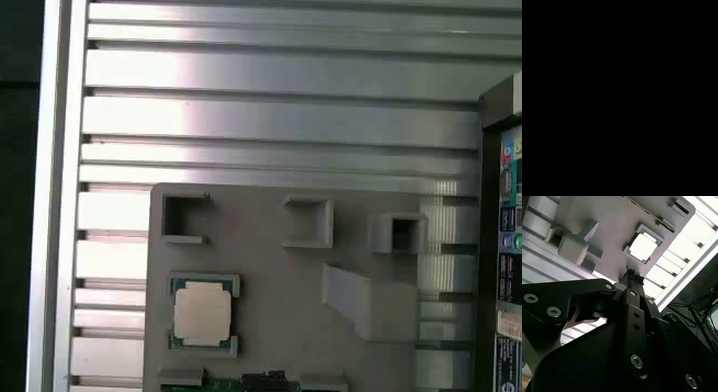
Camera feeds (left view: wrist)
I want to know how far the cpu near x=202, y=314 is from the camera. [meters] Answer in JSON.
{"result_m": 0.33}
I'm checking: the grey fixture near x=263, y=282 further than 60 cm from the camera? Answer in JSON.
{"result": false}
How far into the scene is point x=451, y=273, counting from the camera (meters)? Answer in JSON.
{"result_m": 0.36}
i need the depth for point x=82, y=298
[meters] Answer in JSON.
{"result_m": 0.35}
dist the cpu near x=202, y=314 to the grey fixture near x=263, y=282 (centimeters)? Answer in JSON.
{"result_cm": 6}
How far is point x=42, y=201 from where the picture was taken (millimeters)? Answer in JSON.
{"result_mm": 350}
